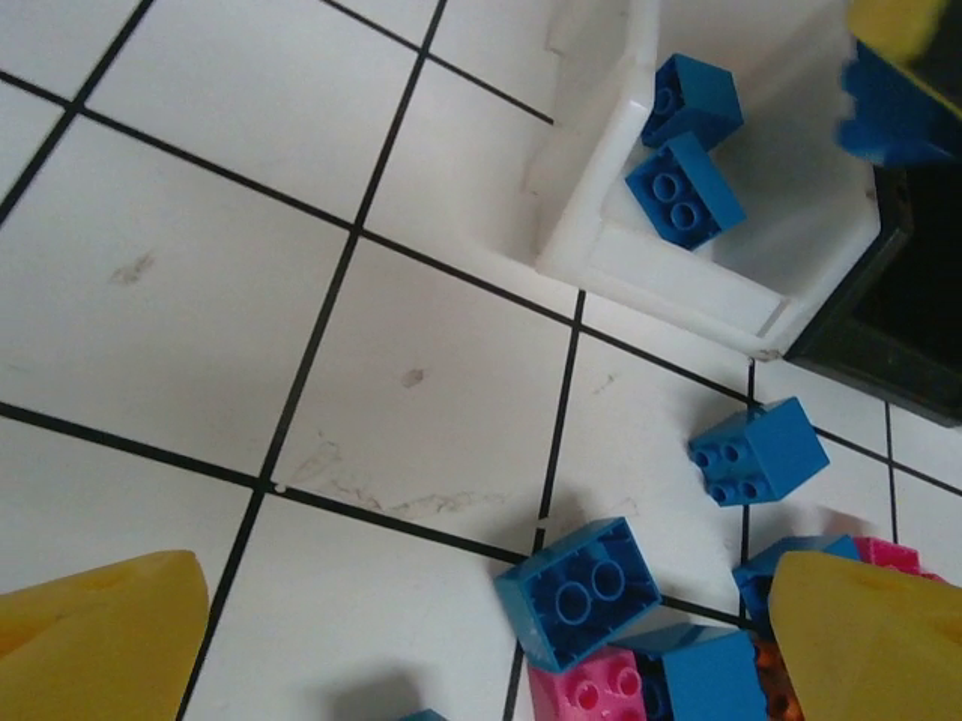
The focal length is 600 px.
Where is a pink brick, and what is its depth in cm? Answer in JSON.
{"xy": [598, 690], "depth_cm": 18.6}
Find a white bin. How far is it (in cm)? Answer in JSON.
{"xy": [753, 286], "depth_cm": 24.0}
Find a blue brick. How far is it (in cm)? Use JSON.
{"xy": [689, 203], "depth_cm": 27.0}
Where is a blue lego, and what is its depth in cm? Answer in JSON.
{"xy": [582, 586], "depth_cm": 19.7}
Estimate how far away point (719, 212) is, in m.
0.263
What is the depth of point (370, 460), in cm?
20.3
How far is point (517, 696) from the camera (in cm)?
19.9
